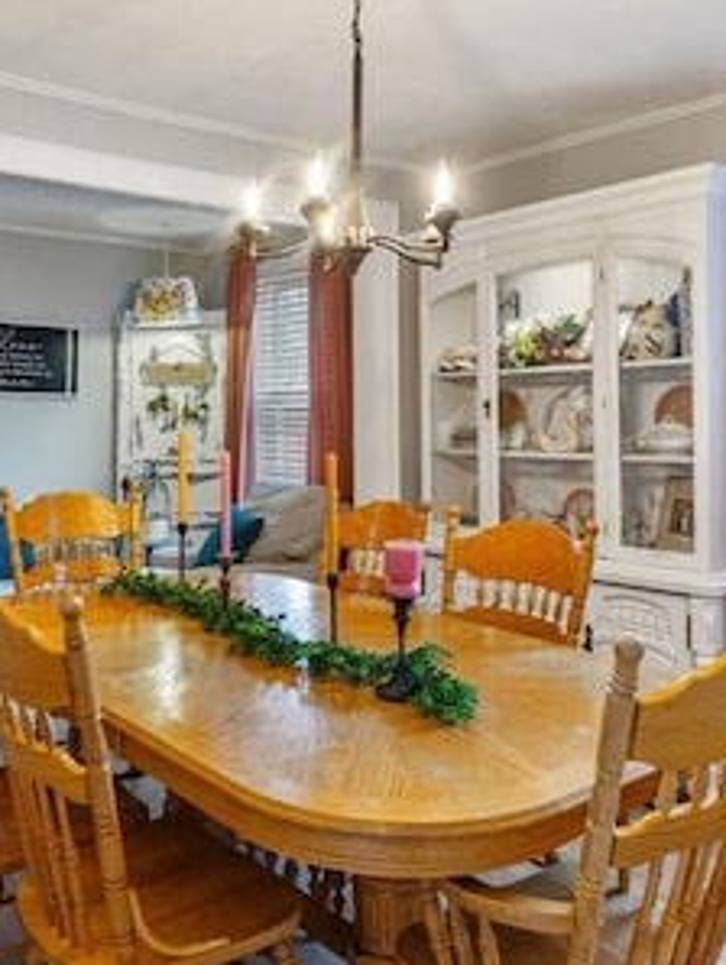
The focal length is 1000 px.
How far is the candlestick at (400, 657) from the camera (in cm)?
185.3
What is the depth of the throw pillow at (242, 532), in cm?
480.7
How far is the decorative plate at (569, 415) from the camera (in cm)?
365.6
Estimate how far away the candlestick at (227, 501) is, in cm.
235.4
